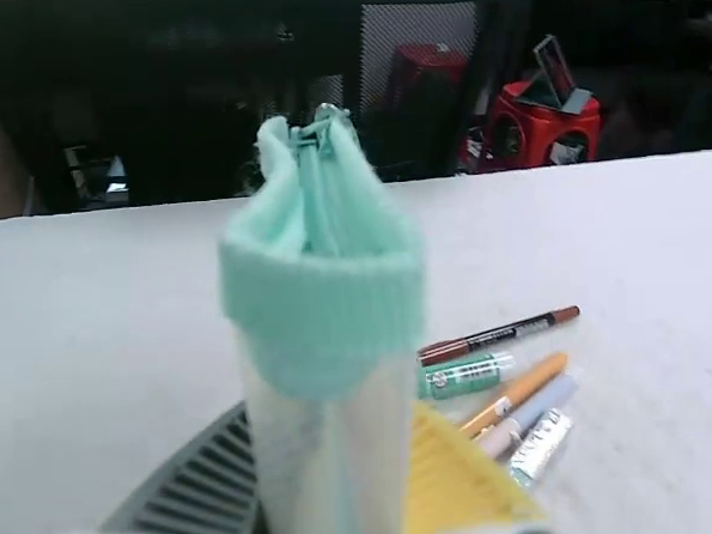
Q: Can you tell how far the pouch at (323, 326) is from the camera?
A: 9.2 centimeters.
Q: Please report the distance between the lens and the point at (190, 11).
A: 48.5 centimeters.
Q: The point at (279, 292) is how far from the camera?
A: 9.1 centimeters.
